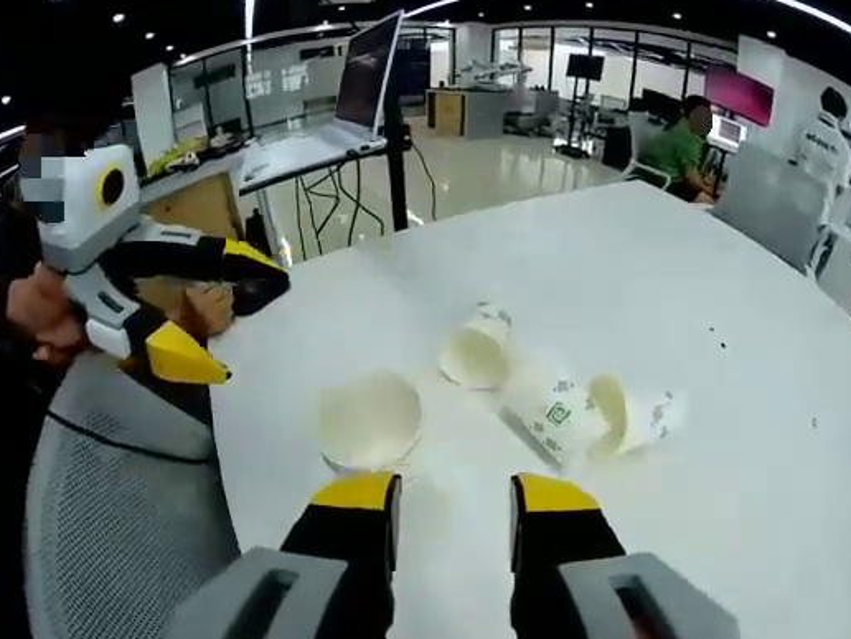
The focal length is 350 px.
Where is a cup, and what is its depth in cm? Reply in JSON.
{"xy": [474, 362], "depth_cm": 33.3}
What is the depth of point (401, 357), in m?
0.37
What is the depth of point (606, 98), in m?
3.76
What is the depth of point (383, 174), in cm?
312.5
